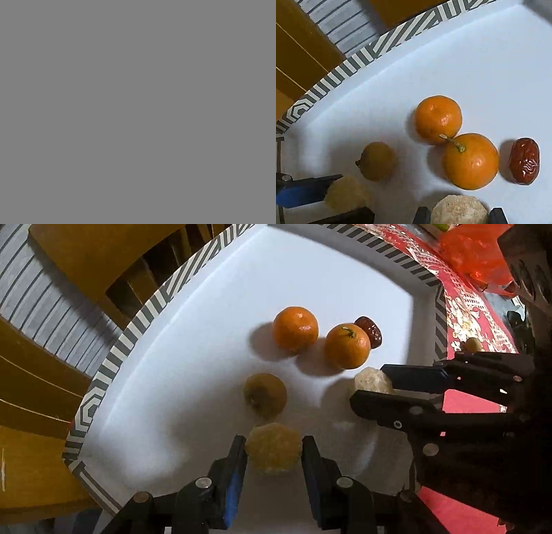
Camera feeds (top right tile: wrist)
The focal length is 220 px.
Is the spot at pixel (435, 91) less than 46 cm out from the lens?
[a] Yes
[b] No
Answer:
[a] Yes
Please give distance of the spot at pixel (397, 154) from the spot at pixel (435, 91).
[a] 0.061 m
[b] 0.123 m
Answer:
[a] 0.061 m
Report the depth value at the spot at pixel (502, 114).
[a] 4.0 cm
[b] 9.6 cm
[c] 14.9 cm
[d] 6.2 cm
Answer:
[c] 14.9 cm
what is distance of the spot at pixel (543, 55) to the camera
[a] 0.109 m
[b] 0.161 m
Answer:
[b] 0.161 m
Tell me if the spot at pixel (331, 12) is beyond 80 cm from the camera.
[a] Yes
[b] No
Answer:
[b] No
